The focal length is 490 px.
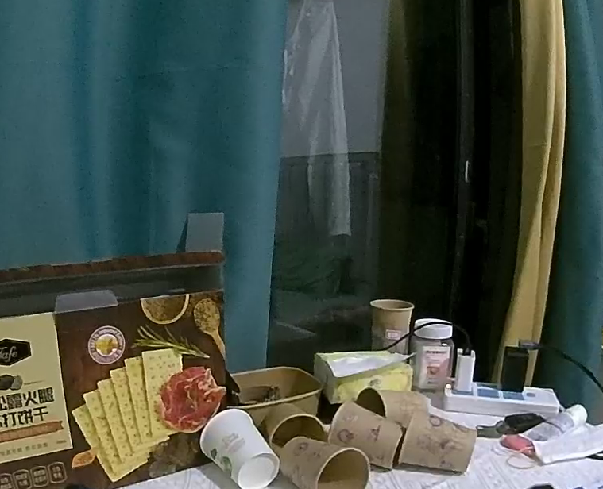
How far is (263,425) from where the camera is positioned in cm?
58.0

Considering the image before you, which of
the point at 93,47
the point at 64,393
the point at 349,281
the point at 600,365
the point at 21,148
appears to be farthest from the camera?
the point at 349,281

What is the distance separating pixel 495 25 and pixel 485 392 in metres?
1.064

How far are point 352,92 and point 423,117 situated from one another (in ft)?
0.942

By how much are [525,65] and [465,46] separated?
8.90 inches

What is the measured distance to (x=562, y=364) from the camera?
3.680ft

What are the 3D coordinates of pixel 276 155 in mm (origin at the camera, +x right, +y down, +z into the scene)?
(-34, -124, 666)

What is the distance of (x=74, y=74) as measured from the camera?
0.542 m

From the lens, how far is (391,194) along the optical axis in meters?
1.465

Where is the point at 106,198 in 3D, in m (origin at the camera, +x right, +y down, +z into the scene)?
(-0.255, -0.068, 0.610)

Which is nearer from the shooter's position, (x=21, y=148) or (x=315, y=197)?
(x=21, y=148)

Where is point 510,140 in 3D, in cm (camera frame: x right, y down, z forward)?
(54.6, -29.6, 120.1)

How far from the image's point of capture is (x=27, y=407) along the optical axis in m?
0.421

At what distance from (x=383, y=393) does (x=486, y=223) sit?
80.6 cm

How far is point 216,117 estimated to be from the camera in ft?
2.041

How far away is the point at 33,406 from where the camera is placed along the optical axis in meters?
0.425

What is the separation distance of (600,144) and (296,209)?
944 mm

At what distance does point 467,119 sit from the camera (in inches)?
50.37

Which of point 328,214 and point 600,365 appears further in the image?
point 328,214

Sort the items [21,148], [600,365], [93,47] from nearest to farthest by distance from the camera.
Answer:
[21,148]
[93,47]
[600,365]

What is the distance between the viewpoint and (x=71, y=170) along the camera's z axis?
55.9 cm

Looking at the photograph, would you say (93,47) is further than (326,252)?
No

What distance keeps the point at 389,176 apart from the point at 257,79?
0.909 m
